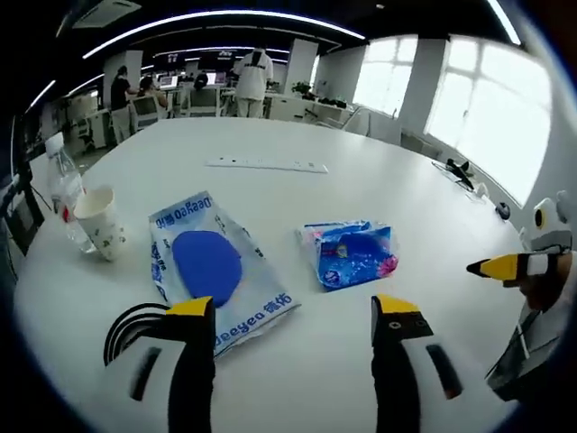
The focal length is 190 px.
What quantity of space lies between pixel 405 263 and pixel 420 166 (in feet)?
2.598

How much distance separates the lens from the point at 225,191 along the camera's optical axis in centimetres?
32.5

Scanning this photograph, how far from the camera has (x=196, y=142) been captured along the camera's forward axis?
0.500 metres

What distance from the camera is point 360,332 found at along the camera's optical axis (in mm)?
168

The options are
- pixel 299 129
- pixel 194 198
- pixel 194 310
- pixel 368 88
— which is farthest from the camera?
pixel 368 88

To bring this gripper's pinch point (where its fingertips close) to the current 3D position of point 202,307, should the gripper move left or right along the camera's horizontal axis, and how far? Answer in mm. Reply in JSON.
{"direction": "left", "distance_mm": 49}

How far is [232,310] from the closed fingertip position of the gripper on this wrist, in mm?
84

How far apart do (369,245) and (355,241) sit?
0.025 m

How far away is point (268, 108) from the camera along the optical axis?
8.821 ft

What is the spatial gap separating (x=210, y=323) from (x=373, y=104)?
4192 mm

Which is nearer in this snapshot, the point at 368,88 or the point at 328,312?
the point at 328,312

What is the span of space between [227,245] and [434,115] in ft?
9.745

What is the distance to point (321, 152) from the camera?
0.584 metres

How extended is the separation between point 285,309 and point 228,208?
189 millimetres

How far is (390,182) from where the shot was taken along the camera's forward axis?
0.507 metres

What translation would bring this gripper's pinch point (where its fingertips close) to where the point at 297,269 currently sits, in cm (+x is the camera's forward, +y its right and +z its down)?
(10.1, 0.6, 1.5)

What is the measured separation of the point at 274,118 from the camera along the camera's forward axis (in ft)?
9.150

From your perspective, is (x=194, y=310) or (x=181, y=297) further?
(x=181, y=297)

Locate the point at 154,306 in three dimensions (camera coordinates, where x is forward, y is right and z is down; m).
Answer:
(0.134, -0.138, 0.090)

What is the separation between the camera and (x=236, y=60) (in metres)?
2.191

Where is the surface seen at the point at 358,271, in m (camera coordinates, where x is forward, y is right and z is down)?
(0.232, 0.084, 0.074)

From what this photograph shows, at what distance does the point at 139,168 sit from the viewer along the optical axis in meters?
0.346

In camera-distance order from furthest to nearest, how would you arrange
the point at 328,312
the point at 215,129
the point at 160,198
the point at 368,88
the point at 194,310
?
the point at 368,88 > the point at 215,129 > the point at 160,198 > the point at 328,312 > the point at 194,310

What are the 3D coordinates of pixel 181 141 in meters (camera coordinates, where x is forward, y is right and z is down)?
(0.504, -0.365, -0.240)

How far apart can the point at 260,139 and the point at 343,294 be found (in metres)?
0.544

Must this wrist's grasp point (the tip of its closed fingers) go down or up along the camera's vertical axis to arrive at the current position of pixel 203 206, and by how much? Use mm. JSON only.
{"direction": "up", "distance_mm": 64}
